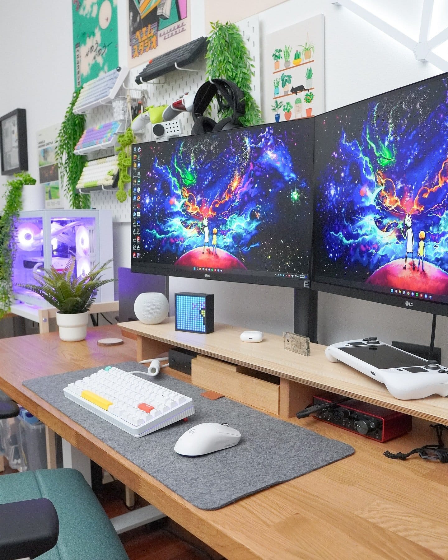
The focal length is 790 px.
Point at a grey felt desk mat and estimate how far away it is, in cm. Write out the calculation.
Pixel: (216, 469)
Edges: (23, 384), (350, 453)
Apparent span = √((350 − 23)² + (453 − 384)²) = 334 px
Real span ≈ 65.5 cm
Depth = focal length × real span / apparent span = 790 × 65.5 / 334 = 154.9 cm
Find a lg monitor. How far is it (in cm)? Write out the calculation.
Pixel: (226, 204)
Edges: (133, 219), (310, 193)
Apparent span = √((310 − 133)² + (219 − 193)²) = 179 px
Real span ≈ 46.3 cm
Depth = focal length × real span / apparent span = 790 × 46.3 / 179 = 204.3 cm
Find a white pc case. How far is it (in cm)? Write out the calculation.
Pixel: (60, 246)
Edges: (14, 261), (111, 234)
Apparent span = √((111 − 14)² + (261 − 234)²) = 101 px
Real span ≈ 38.5 cm
Depth = focal length × real span / apparent span = 790 × 38.5 / 101 = 301.1 cm
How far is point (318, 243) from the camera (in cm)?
185.1
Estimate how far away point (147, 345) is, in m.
2.169
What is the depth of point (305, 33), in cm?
209.6
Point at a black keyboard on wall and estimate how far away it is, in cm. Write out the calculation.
Pixel: (172, 58)
Edges: (135, 79), (206, 42)
Apparent span = √((206 − 135)² + (79 − 42)²) = 80 px
Real span ≈ 25.1 cm
Depth = focal length × real span / apparent span = 790 × 25.1 / 80 = 247.9 cm
